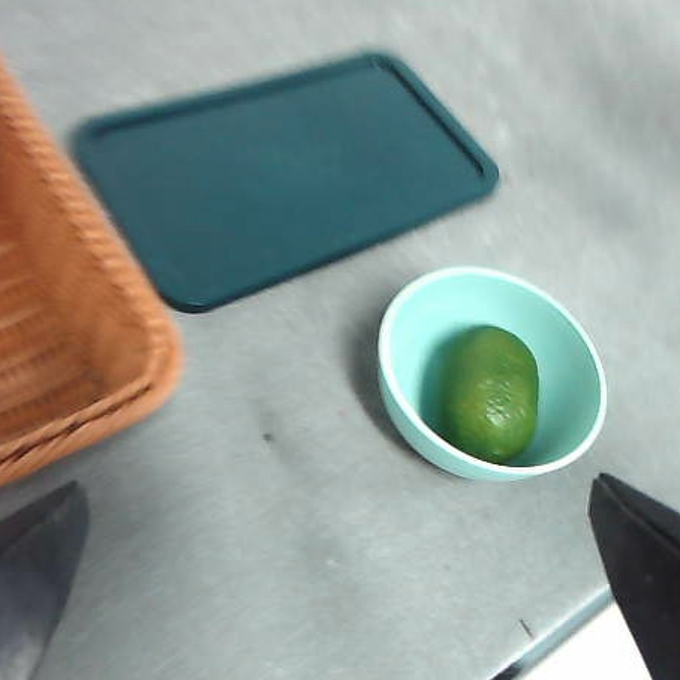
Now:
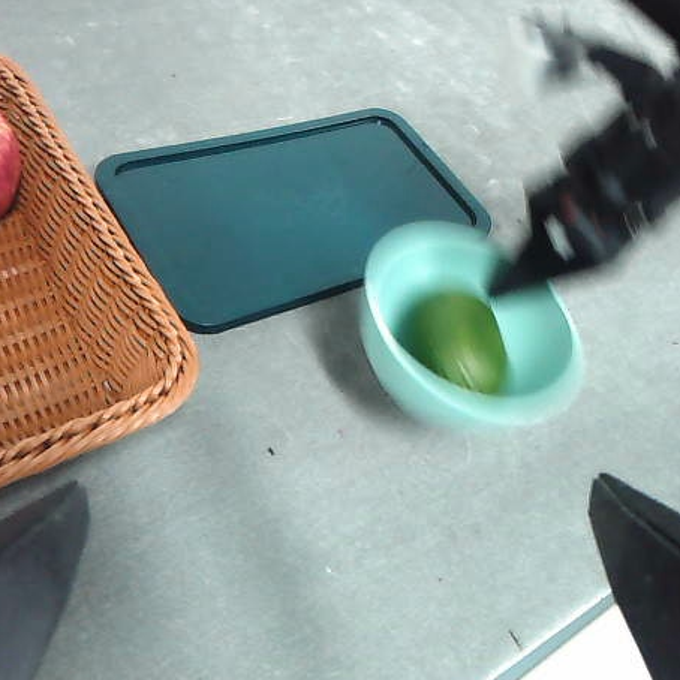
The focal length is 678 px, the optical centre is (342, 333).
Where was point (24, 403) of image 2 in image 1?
[5, 398]
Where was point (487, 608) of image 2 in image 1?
[497, 596]
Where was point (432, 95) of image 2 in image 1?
[434, 32]
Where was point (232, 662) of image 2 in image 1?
[232, 664]
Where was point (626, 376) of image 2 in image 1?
[645, 338]
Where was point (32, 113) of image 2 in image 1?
out of view
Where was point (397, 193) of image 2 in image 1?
[397, 147]
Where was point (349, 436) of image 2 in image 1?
[350, 418]
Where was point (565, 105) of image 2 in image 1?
[579, 37]
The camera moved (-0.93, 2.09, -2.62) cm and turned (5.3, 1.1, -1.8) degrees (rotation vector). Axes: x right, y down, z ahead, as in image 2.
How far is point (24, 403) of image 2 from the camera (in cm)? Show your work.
Same point in image 1: (5, 398)
Lens distortion: small
Without the rotation = (5, 398) rotated by (-5.3, -1.1, 1.8) degrees = (-19, 452)
Shift in y = 452 - 403 = 49 px
Pixels from centre = 452 - 333 = 119 px
Depth = (focal length * move down - pixels from centre * move ahead) / shift = (678 * 2.09 - 119 * (-2.62)) / 49 = (1417.02 - (-311.78)) / 49 = 1728.8 / 49 = 35.3 cm
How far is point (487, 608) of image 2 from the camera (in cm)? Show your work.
Same point in image 1: (497, 596)
Lens distortion: small
Without the rotation = (497, 596) rotated by (-5.3, -1.1, 1.8) degrees = (480, 675)
Shift in y = 675 - 608 = 67 px
Pixels from centre = 675 - 333 = 342 px
Depth = (focal length * move down - pixels from centre * move ahead) / shift = (678 * 2.09 - 342 * (-2.62)) / 67 = (1417.02 - (-896.04)) / 67 = 2313.06 / 67 = 34.5 cm
